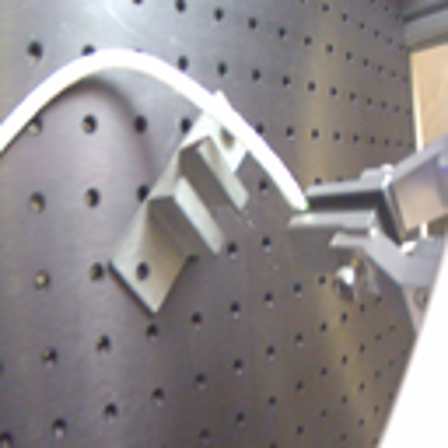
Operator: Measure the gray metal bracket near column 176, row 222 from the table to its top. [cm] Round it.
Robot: 3cm
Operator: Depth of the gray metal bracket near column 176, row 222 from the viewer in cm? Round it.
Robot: 16cm
